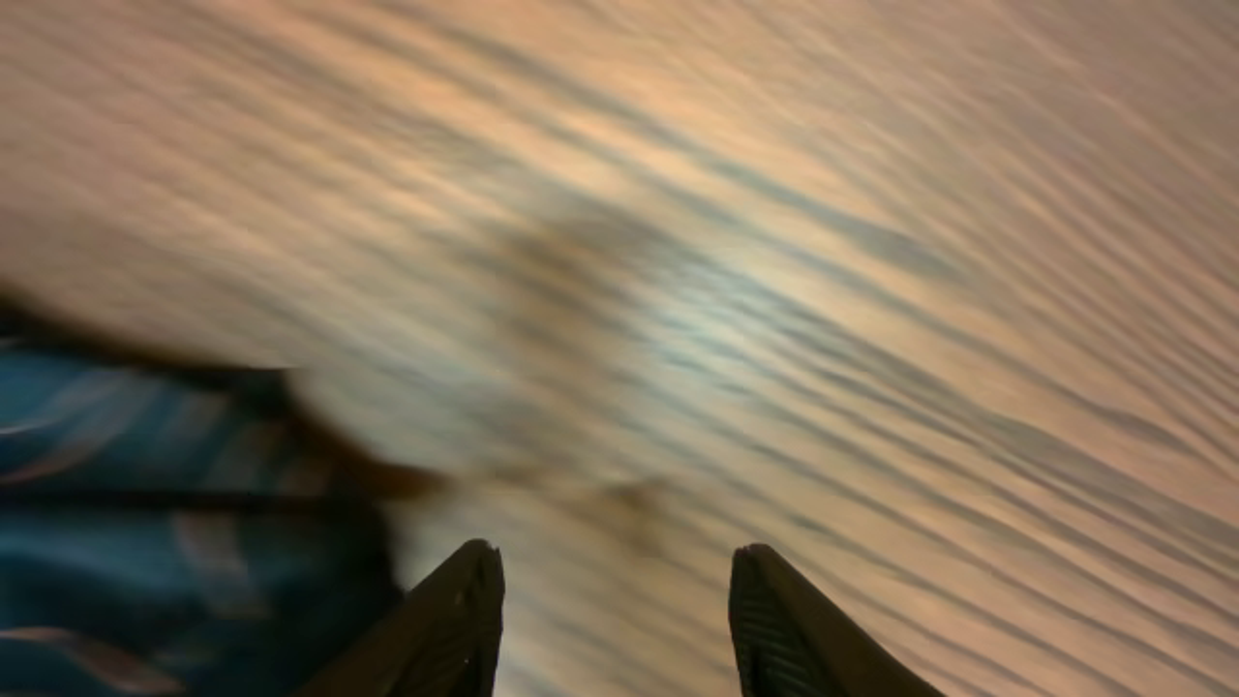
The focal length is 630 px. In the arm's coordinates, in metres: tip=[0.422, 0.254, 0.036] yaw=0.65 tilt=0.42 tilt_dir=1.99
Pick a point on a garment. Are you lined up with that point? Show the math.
Garment: pixel (196, 568)
Going straight down, the gripper lands at: (594, 501)
Offset right in the image ≈ -0.082 m
Offset up in the image ≈ -0.012 m
Image right, in the arm's axes = (cos(yaw), sin(yaw)) = (cos(0.65), sin(0.65)) = (0.796, 0.605)
Image up, in the arm's axes = (-sin(yaw), cos(yaw)) = (-0.605, 0.796)
Move = offset right × image right + offset up × image up = -0.082 × (0.796, 0.605) + (-0.012) × (-0.605, 0.796) = (-0.058, -0.059) m
Target = tip + move = (0.422, 0.254) + (-0.058, -0.059) = (0.364, 0.195) m
Distance to move = √((-0.058)² + (-0.059)²) = 0.083 m
Lined up (within 0.02 m)? 0.083 ≥ 0.02, so no
